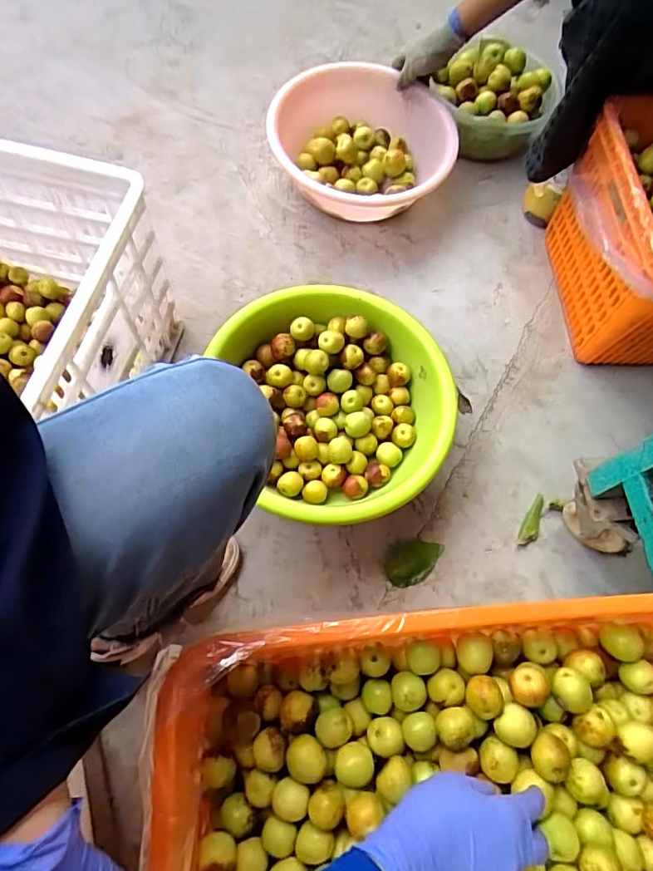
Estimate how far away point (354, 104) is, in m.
0.954
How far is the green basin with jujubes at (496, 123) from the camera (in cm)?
112.0
